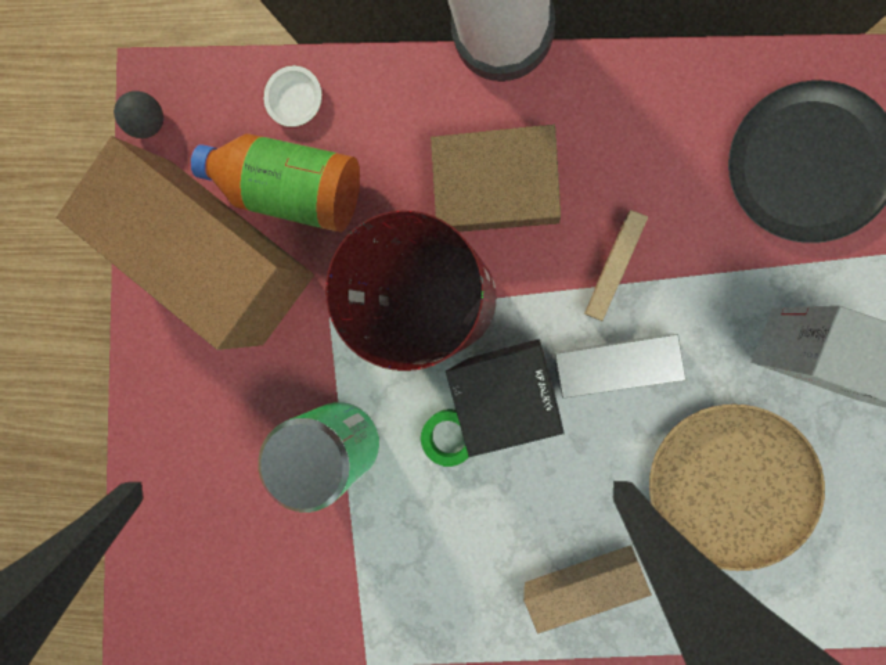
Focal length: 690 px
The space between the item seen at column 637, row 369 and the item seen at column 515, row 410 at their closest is 0.005 m.
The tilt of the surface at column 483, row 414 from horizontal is 0 degrees.
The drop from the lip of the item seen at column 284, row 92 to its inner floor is 0.009 m.
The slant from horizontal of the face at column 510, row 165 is 0 degrees.
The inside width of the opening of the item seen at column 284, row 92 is 0.046 m.
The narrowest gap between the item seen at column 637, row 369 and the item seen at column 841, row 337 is 0.061 m.
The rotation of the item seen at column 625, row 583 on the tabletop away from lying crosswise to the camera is 22 degrees.
